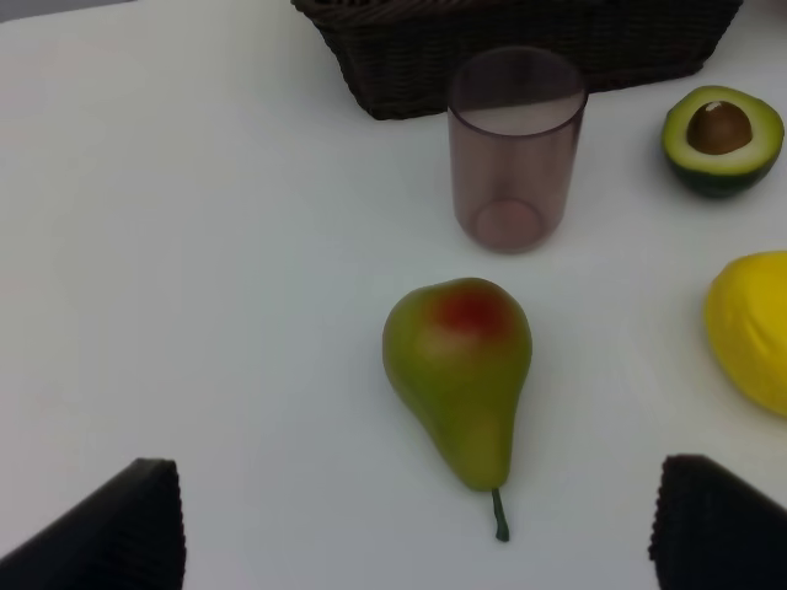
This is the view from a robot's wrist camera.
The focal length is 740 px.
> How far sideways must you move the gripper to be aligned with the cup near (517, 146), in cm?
5.3 cm right
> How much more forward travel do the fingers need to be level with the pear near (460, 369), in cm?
approximately 19.2 cm
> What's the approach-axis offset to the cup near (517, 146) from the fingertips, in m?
approximately 0.251 m
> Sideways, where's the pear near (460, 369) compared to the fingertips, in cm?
2.4 cm right
